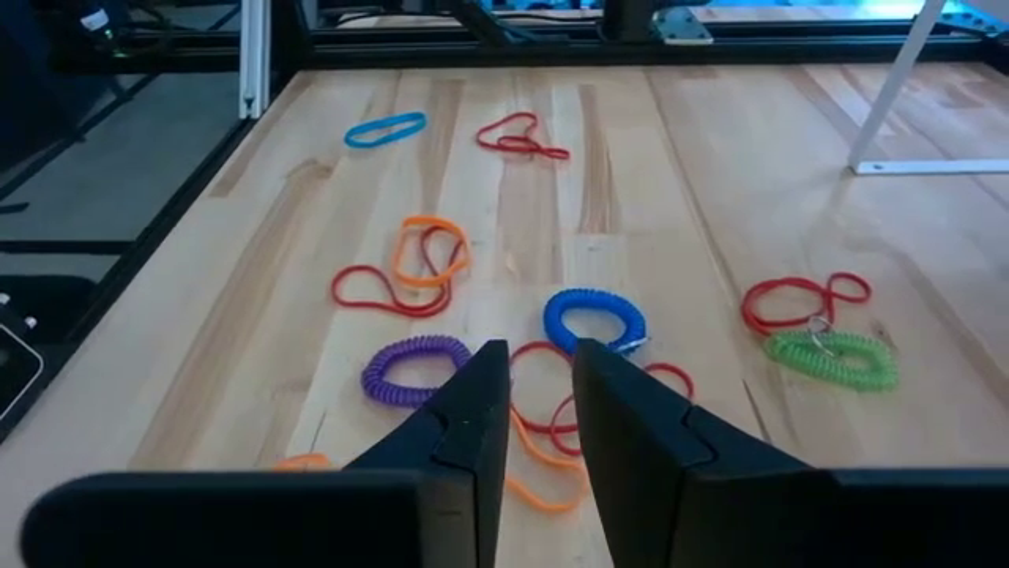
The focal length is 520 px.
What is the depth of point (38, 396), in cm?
26.0
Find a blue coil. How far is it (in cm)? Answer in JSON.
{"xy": [579, 298], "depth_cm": 29.4}
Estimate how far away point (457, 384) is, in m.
0.08
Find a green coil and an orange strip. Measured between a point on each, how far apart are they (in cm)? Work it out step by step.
Green coil: at (793, 349), depth ≈ 26.8 cm
Orange strip: at (421, 220), depth ≈ 35.5 cm
Offset across the image ≈ 22.2 cm
Depth offset = 35.5 - 26.8 = 8.7 cm
Distance = √(offset across the image² + depth offset²) = √(22.2² + 8.7²) = 23.8 cm
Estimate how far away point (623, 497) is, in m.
0.08
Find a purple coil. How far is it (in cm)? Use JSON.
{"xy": [426, 346], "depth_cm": 27.8}
